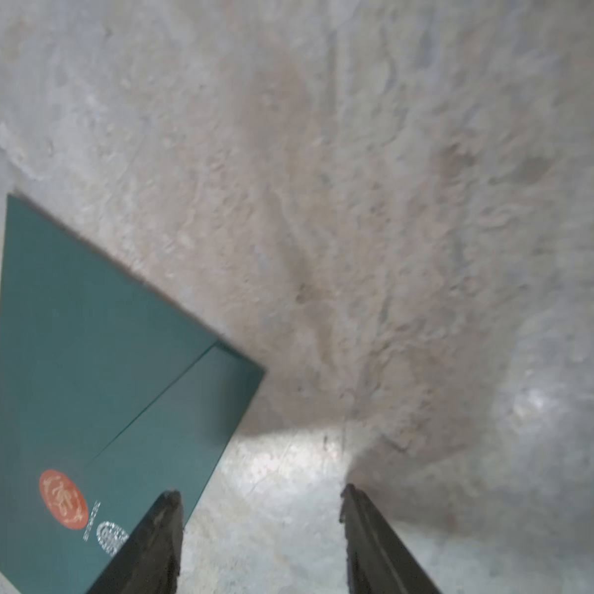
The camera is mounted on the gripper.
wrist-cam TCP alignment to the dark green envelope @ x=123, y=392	left: 5.3 cm / up: 0.6 cm
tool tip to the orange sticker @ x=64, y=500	12.1 cm
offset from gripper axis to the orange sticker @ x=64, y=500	left: 9.6 cm / down: 6.0 cm
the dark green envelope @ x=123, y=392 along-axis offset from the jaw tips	3.8 cm
